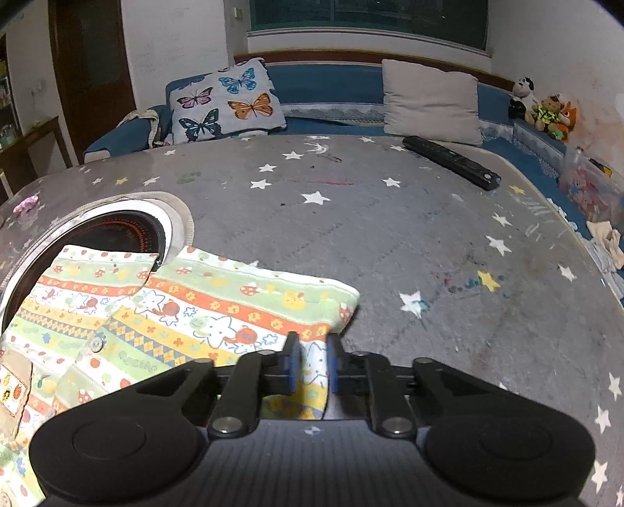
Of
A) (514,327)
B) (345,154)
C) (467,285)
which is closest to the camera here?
(514,327)

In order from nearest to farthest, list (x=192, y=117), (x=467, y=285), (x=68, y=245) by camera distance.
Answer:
1. (x=467, y=285)
2. (x=68, y=245)
3. (x=192, y=117)

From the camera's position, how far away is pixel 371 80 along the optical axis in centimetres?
138.3

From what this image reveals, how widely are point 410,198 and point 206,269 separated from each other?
0.219 m

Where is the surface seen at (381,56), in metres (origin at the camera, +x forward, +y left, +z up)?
(1.552, -0.480, 1.462)

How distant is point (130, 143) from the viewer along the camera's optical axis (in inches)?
47.26

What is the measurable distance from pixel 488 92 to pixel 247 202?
72.49 inches

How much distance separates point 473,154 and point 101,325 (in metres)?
0.547

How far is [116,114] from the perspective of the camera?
1.690 metres

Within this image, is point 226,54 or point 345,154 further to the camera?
point 226,54

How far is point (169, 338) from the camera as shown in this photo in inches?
6.63

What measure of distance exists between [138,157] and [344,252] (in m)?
0.452

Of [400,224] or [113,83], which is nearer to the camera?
[400,224]

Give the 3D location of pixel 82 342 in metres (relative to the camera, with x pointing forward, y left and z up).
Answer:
(0.166, 0.176, -0.055)

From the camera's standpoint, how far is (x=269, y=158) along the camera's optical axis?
37.8 centimetres

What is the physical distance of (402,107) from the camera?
1.344 meters

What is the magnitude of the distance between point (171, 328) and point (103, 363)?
5.9cm

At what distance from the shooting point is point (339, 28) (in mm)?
1655

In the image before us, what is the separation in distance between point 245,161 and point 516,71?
7.498 feet

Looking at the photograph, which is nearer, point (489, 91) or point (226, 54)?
point (489, 91)

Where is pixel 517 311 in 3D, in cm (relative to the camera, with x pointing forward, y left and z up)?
(18.3, -16.0, -3.2)

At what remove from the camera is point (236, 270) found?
0.214 metres

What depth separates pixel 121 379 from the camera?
14.6 centimetres
